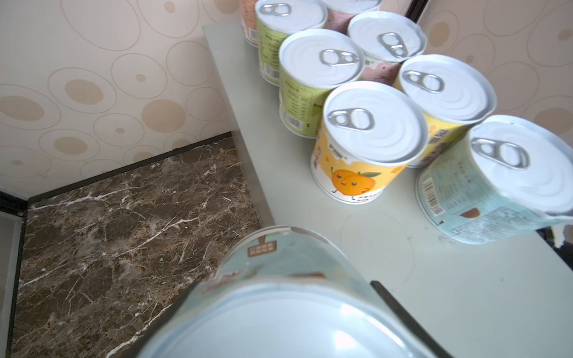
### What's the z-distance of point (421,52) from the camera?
Roughly 18.6 centimetres

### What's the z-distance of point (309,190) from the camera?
Roughly 18.8 centimetres

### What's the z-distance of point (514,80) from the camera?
Roughly 47.7 centimetres

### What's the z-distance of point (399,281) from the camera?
Roughly 15.6 centimetres

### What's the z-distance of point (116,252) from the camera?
Roughly 48.2 centimetres

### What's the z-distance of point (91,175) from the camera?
Roughly 58.1 centimetres

